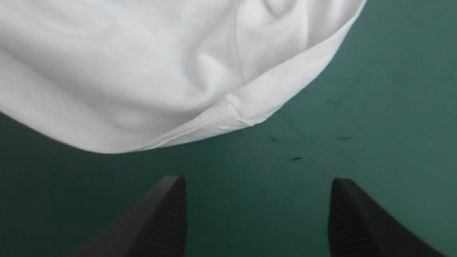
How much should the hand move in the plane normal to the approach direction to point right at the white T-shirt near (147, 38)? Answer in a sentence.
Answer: The sideways and vertical offset from the gripper's axis to the white T-shirt near (147, 38) is 5.8 centimeters to the left and 3.1 centimeters up.
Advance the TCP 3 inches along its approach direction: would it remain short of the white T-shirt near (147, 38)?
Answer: yep
